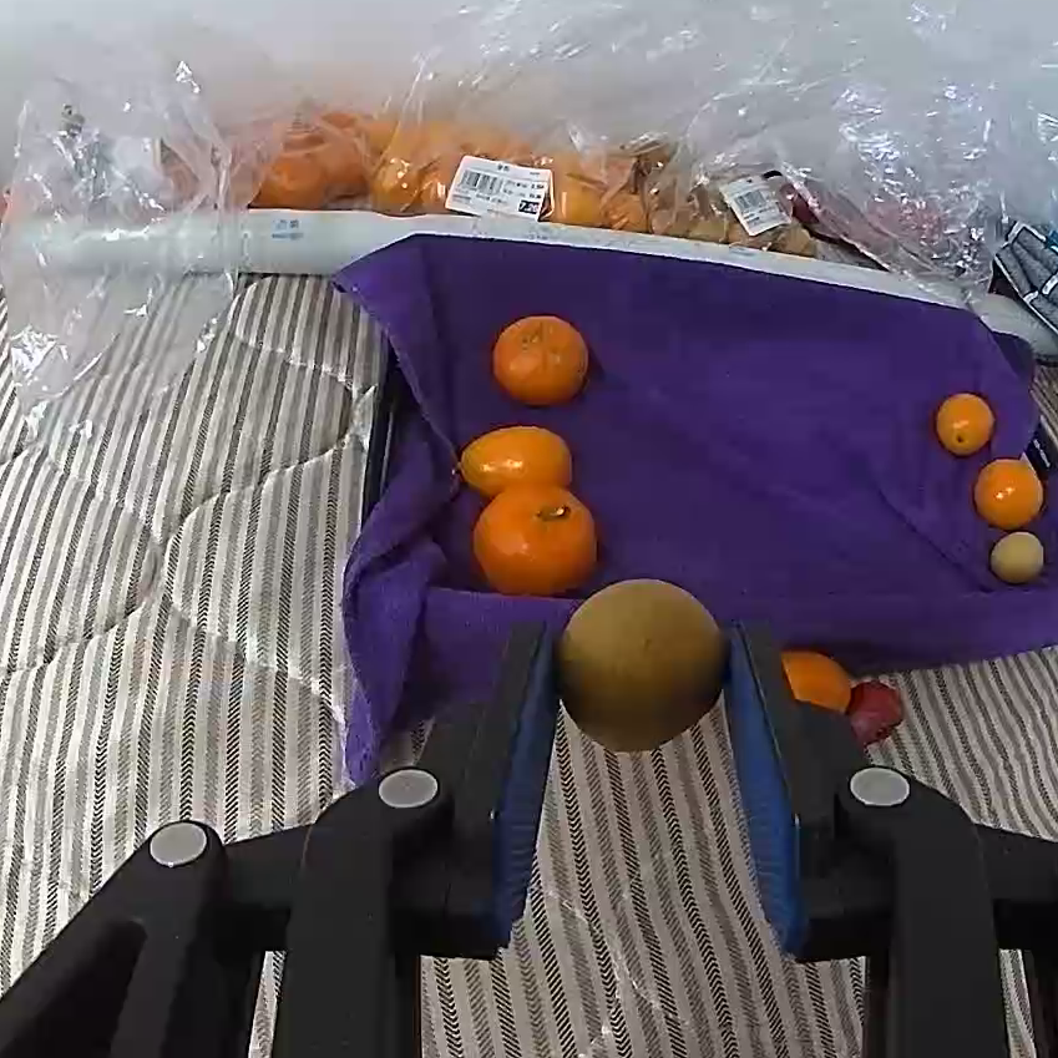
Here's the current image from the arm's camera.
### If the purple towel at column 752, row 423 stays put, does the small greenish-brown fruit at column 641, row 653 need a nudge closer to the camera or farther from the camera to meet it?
farther

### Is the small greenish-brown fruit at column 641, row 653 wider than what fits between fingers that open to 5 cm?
no

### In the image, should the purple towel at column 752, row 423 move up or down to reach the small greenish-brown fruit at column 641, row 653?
down

